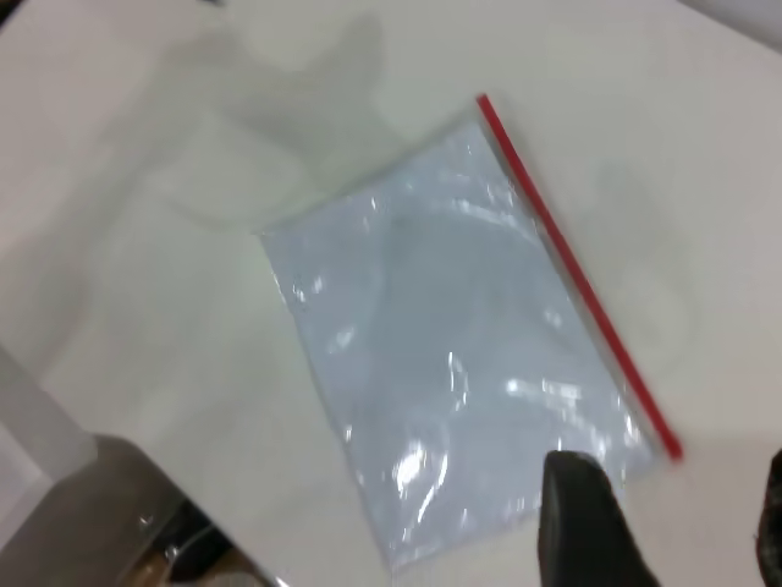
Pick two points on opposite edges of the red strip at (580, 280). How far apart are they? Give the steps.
Physical size ≈ 32.7 cm
Opposite edges: (478, 96), (679, 458)
Apparent size = sqrt((679 - 478)^2 + (458 - 96)^2) = 414 px
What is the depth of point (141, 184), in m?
0.714
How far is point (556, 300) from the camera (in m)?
0.572
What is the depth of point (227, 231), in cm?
67.5
